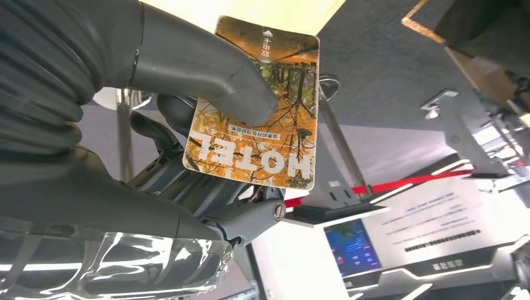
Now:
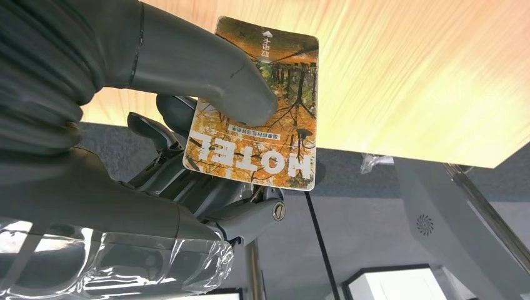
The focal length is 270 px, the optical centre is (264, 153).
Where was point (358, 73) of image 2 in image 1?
out of view
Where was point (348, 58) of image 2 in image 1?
out of view
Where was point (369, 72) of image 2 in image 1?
out of view
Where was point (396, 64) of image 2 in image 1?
out of view
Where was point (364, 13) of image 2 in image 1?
out of view
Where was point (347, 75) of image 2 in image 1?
out of view
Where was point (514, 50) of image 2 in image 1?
out of view
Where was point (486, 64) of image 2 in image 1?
out of view
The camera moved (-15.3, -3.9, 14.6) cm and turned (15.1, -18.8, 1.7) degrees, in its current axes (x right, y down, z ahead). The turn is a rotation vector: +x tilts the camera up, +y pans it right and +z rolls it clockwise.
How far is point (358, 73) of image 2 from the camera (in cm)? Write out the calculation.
Match in image 1: out of view, so can't triangulate
Depth ≈ 28.2 cm
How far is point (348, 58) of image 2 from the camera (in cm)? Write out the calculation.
Match in image 1: out of view, so can't triangulate
Depth ≈ 26.8 cm
